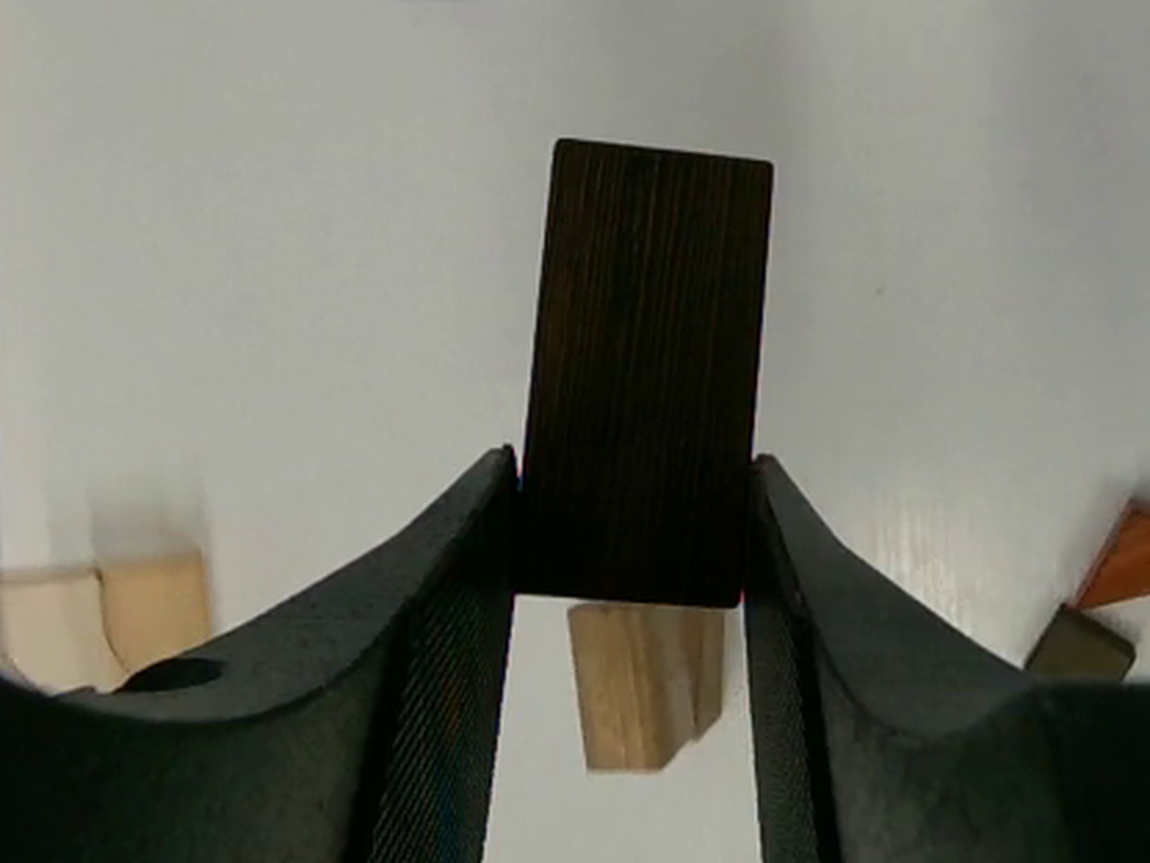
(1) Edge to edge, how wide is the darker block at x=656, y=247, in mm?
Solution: 29 mm
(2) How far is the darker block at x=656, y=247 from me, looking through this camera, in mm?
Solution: 143 mm
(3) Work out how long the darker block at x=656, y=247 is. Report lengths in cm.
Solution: 5.8 cm
